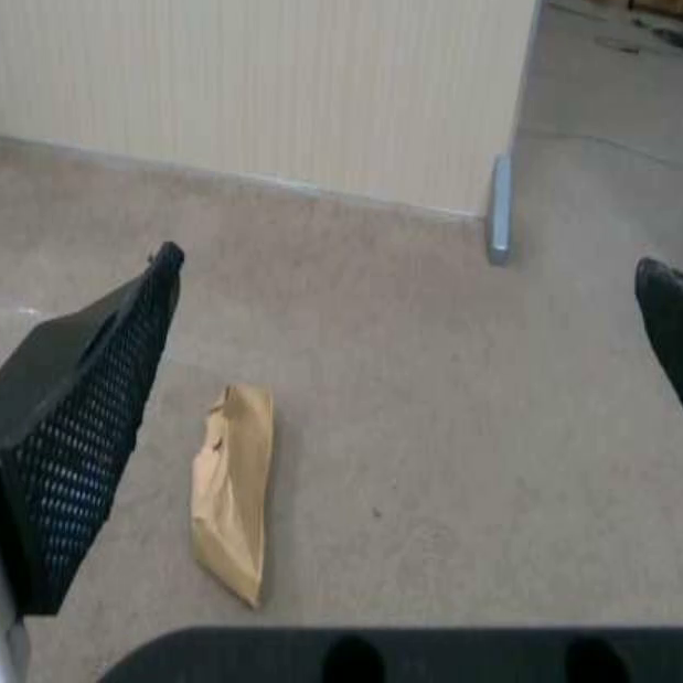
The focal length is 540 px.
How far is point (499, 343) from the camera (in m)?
0.845
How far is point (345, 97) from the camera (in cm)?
104.3
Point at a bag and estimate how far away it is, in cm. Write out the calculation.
Position in the image: (233, 489)
Edge pixels: (191, 491), (268, 497)
Span in pixels = sqrt((268 - 191)**2 + (497 - 491)**2) = 77 px
True span ~ 7.7 cm
Distance from the camera = focal length * true span / span in pixels = 540 * 7.7 / 77 = 54.0 cm
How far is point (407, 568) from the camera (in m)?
0.555
